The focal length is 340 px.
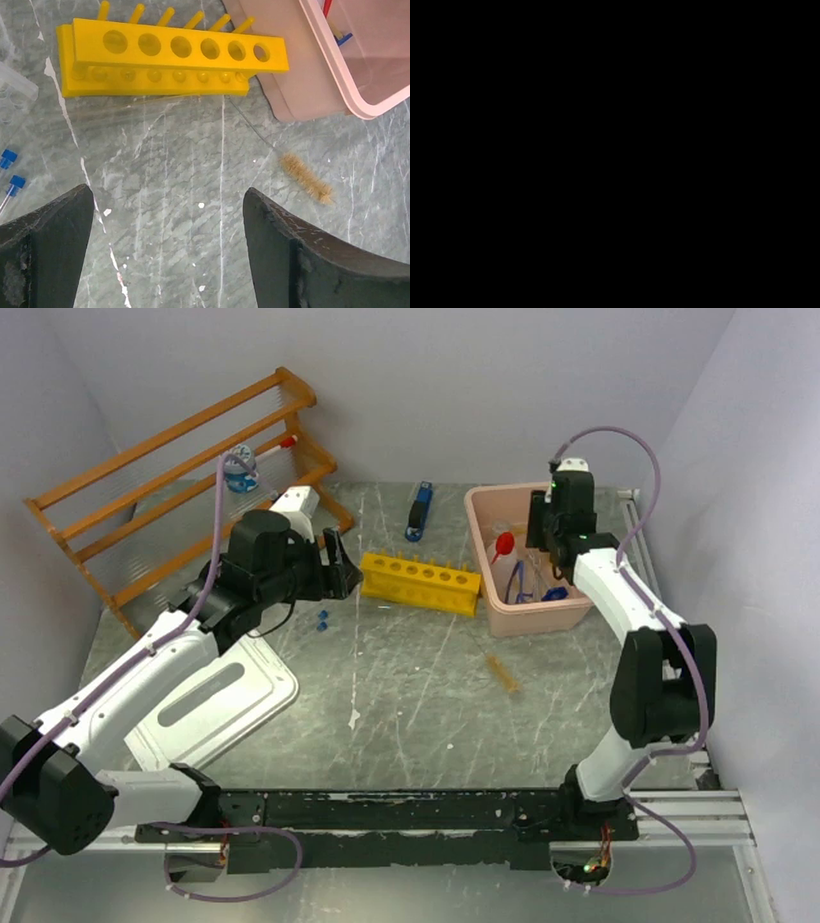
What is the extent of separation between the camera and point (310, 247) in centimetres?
8.4

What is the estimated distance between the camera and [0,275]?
0.231 feet

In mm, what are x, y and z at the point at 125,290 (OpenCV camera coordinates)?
(-84, 144, 355)

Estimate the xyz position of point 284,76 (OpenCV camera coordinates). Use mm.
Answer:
(95, -94, 416)

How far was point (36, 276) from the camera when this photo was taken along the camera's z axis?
88mm

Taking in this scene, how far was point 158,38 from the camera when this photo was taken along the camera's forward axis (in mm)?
313

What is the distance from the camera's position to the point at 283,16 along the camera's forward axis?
37.5cm

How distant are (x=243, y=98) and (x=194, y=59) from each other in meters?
0.149

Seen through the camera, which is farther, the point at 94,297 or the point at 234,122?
the point at 234,122

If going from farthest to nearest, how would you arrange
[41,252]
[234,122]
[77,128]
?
1. [234,122]
2. [77,128]
3. [41,252]

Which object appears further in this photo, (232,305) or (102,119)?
(232,305)

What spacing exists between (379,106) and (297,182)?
0.528 feet

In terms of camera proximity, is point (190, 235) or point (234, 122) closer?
point (190, 235)

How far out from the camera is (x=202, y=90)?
1.370ft

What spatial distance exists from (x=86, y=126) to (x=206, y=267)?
21.2cm

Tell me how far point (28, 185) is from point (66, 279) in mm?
249

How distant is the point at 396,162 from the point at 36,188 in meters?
0.555

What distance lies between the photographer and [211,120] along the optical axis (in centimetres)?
43.3

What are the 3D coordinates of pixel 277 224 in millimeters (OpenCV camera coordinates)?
(21, 20, 100)

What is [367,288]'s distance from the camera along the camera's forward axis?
0.052m

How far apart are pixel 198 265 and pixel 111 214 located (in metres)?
0.120

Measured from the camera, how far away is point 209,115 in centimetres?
43.4

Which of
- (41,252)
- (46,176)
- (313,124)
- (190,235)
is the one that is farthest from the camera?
(313,124)
